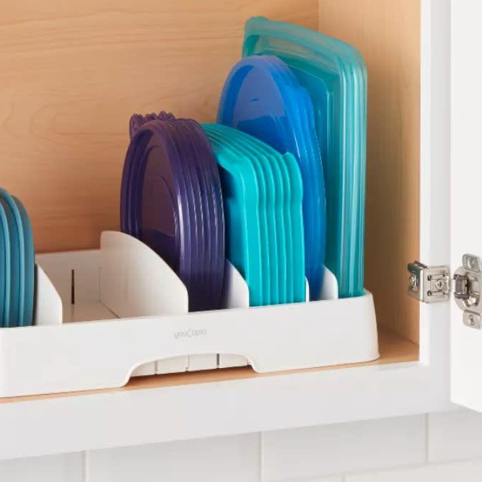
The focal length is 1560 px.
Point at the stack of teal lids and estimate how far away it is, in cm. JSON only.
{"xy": [331, 128], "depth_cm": 114.0}
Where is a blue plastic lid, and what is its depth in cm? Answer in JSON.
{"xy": [283, 133], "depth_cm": 113.8}
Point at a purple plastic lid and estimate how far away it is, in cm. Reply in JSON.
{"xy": [177, 203], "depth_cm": 110.6}
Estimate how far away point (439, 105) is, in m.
1.088
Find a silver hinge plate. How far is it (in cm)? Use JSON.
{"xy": [428, 282], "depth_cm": 110.8}
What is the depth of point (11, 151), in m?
1.255
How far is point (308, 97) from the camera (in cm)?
112.5
